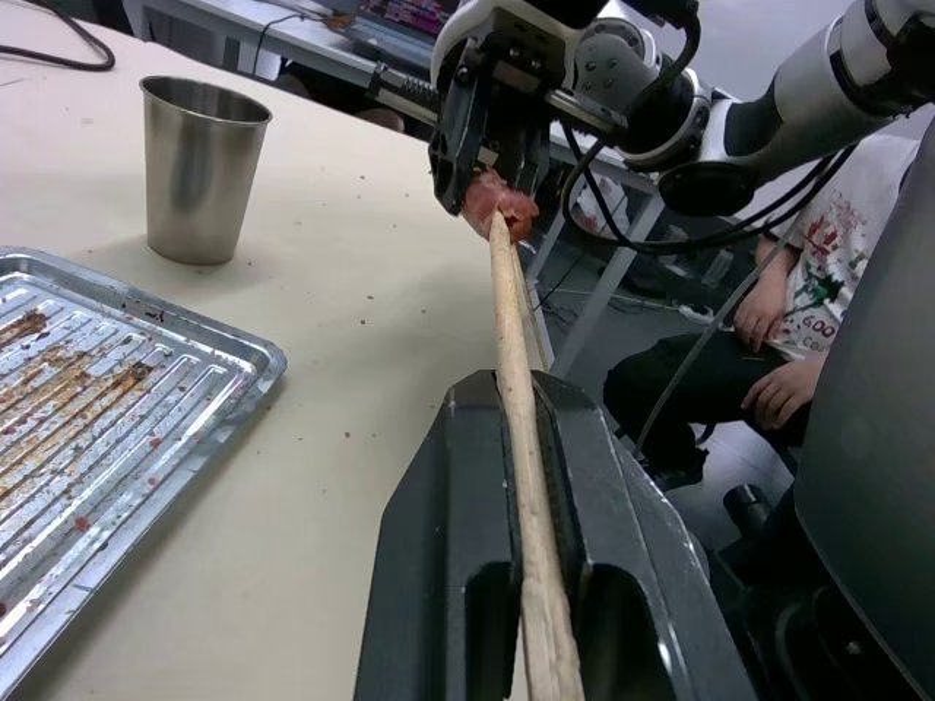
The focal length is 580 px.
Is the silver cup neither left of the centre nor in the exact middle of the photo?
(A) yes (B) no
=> B
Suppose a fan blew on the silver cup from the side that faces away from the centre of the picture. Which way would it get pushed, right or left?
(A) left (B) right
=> B
